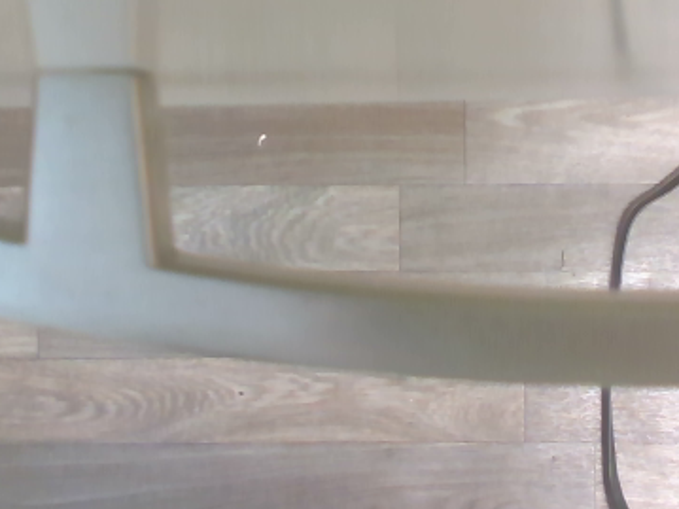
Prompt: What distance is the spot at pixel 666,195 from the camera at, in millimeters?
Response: About 853 mm.

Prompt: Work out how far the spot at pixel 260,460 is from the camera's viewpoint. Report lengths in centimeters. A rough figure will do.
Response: About 88 cm.

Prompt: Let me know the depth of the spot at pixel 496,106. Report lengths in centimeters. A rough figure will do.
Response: About 85 cm.

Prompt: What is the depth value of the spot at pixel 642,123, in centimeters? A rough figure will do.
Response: About 85 cm.

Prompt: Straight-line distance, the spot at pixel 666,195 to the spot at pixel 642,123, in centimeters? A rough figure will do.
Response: About 6 cm.

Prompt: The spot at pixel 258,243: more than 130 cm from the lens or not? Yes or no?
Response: No.

